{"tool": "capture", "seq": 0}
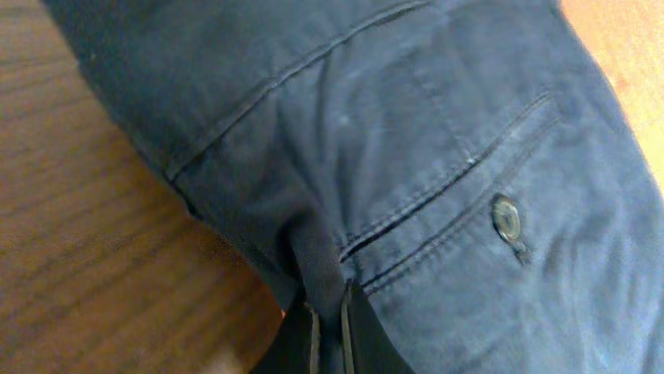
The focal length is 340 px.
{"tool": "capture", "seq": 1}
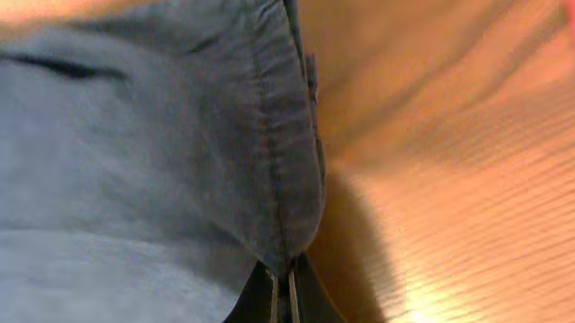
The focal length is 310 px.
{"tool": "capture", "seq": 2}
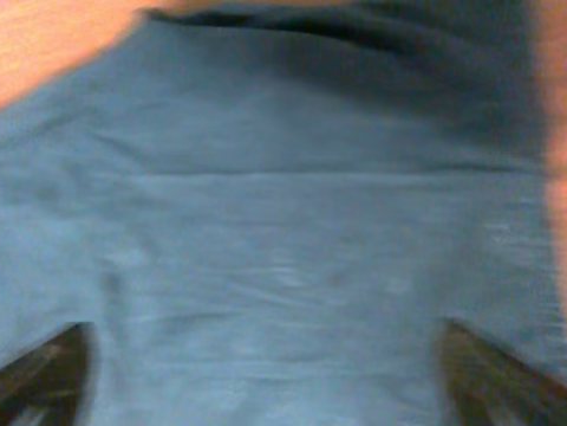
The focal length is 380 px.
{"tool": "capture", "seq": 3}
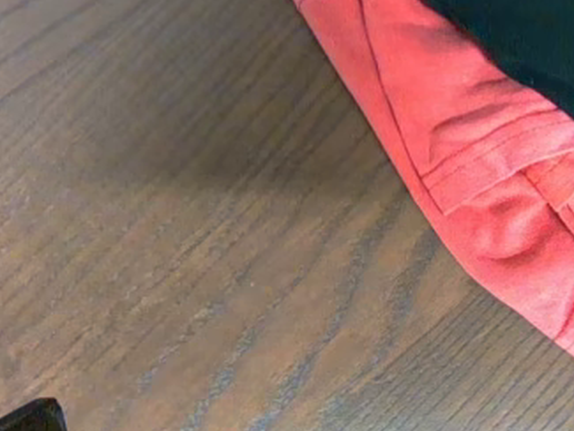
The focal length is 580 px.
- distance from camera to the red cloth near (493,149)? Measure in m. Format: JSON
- {"value_m": 0.208}
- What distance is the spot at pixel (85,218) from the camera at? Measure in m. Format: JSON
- {"value_m": 0.255}
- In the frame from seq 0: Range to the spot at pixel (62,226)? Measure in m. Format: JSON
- {"value_m": 0.087}
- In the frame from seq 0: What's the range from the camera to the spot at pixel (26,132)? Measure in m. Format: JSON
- {"value_m": 0.087}
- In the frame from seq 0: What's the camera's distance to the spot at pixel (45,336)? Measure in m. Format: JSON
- {"value_m": 0.082}
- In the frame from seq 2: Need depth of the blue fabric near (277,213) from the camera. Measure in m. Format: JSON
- {"value_m": 0.227}
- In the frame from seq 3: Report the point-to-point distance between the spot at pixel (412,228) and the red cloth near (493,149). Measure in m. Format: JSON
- {"value_m": 0.045}
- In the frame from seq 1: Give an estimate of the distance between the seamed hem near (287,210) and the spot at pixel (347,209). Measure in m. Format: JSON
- {"value_m": 0.030}
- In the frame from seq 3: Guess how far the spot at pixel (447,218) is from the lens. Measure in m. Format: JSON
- {"value_m": 0.221}
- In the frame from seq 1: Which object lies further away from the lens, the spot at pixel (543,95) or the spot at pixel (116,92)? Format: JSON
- {"value": "spot at pixel (116,92)"}
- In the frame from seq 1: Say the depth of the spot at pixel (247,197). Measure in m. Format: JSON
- {"value_m": 0.157}
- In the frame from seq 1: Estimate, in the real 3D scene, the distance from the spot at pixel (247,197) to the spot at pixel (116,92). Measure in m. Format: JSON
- {"value_m": 0.090}
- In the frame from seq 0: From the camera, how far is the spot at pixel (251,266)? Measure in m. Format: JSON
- {"value_m": 0.109}
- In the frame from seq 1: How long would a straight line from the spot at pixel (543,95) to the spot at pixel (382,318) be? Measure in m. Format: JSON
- {"value_m": 0.128}
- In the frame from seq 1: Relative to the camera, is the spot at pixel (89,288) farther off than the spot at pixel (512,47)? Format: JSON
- {"value": true}
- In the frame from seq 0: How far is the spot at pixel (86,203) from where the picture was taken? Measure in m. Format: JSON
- {"value_m": 0.091}
